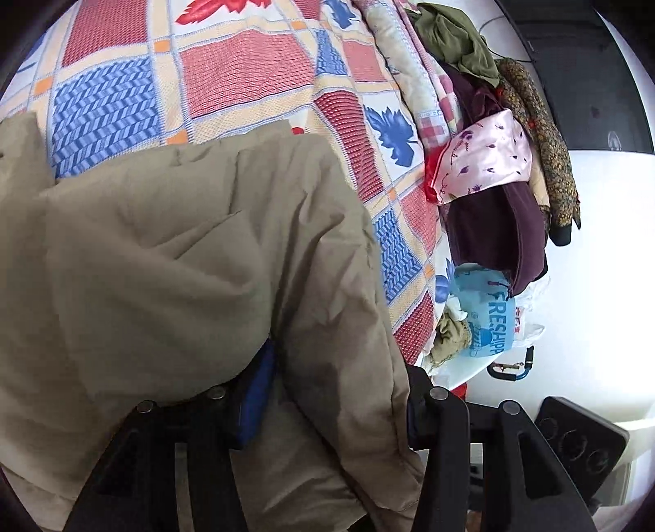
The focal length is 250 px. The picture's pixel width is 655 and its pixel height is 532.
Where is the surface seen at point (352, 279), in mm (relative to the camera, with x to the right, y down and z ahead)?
(10, 0, 111)

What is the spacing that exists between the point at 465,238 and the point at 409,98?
11.74 inches

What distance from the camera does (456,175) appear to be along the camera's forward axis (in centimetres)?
38.2

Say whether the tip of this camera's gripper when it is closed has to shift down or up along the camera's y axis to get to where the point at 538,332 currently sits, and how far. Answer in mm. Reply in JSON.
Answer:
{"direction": "down", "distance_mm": 159}

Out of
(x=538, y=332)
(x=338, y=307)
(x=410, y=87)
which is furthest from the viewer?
(x=538, y=332)

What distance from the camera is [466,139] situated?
0.36 meters

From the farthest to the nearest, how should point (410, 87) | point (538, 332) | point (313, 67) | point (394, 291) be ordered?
point (538, 332)
point (410, 87)
point (394, 291)
point (313, 67)

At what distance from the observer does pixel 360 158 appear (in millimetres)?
263

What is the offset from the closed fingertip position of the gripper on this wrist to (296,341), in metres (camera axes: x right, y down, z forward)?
(-0.016, -0.005, -0.013)

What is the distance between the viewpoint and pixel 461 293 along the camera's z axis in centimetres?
72.0

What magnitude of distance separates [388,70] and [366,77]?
0.11 m

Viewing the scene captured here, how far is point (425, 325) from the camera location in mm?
323

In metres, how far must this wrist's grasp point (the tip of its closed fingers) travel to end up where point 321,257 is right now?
0.05

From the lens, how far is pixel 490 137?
33.7cm

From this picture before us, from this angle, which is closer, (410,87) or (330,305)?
(330,305)

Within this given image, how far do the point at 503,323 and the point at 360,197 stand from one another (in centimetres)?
66.9

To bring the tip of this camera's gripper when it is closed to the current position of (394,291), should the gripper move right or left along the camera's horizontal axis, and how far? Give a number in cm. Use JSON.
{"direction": "right", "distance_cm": 8.1}

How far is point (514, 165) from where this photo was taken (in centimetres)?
35.5

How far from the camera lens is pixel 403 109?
0.39 m

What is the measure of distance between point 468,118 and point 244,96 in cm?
43.1

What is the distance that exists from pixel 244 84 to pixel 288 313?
0.21 meters

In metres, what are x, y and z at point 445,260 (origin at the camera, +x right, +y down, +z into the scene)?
(0.203, -0.033, 0.409)

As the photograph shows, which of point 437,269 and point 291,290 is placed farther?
point 437,269

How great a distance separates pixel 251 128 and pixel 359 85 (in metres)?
0.25

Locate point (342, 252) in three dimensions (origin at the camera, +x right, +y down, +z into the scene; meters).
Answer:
(0.006, -0.013, 0.115)

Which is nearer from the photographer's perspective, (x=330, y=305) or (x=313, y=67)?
(x=330, y=305)

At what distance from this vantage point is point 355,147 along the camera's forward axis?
0.25 metres
